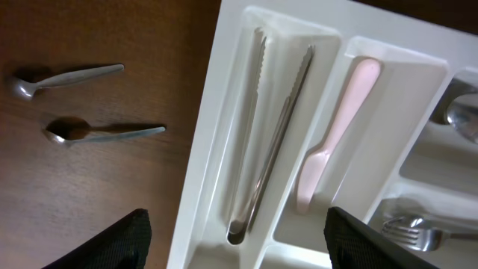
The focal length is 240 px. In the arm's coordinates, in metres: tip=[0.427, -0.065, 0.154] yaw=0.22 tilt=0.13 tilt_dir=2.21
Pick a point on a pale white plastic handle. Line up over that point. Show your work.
Pale white plastic handle: at (366, 74)
Going straight down, the gripper lands at: (247, 115)
Error right in the picture: about 0.108 m
Error up in the picture: about 0.043 m
Picture right, in the arm's axes = (cos(yaw), sin(yaw)) = (cos(0.22), sin(0.22)) = (0.976, 0.218)
Picture up, in the arm's axes = (-sin(yaw), cos(yaw)) = (-0.218, 0.976)
Move = error right * picture right + error up * picture up = 0.108 * (0.976, 0.218) + 0.043 * (-0.218, 0.976) = (0.096, 0.066) m
New position = tip + move = (0.427, -0.065) + (0.096, 0.066) = (0.523, 0.001) m
Distance to move = sqrt(0.096^2 + 0.066^2) = 0.116 m
Lined up before moving (within 0.02 m)? 0.116 >= 0.02, so no
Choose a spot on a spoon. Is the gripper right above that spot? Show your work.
Spoon: at (65, 131)
Going straight down, the gripper lands at: (247, 115)
Error right in the picture: about -0.201 m
Error up in the picture: about -0.024 m
Picture right, in the arm's axes = (cos(yaw), sin(yaw)) = (cos(0.22), sin(0.22)) = (0.976, 0.218)
Picture up, in the arm's axes = (-sin(yaw), cos(yaw)) = (-0.218, 0.976)
Move = error right * picture right + error up * picture up = -0.201 * (0.976, 0.218) + (-0.024) * (-0.218, 0.976) = (-0.191, -0.067) m
New position = tip + move = (0.427, -0.065) + (-0.191, -0.067) = (0.236, -0.132) m
Distance to move = sqrt((-0.191)^2 + (-0.067)^2) = 0.202 m
Lined up (within 0.02 m)? 0.202 >= 0.02, so no
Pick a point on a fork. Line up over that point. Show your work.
Fork: at (420, 237)
Going straight down, the gripper lands at: (247, 115)
Error right in the picture: about 0.193 m
Error up in the picture: about -0.127 m
Picture right, in the arm's axes = (cos(yaw), sin(yaw)) = (cos(0.22), sin(0.22)) = (0.976, 0.218)
Picture up, in the arm's axes = (-sin(yaw), cos(yaw)) = (-0.218, 0.976)
Move = error right * picture right + error up * picture up = 0.193 * (0.976, 0.218) + (-0.127) * (-0.218, 0.976) = (0.216, -0.082) m
New position = tip + move = (0.427, -0.065) + (0.216, -0.082) = (0.643, -0.147) m
Distance to move = sqrt(0.216^2 + (-0.082)^2) = 0.231 m
Lined up before moving (within 0.02 m)? 0.231 >= 0.02, so no
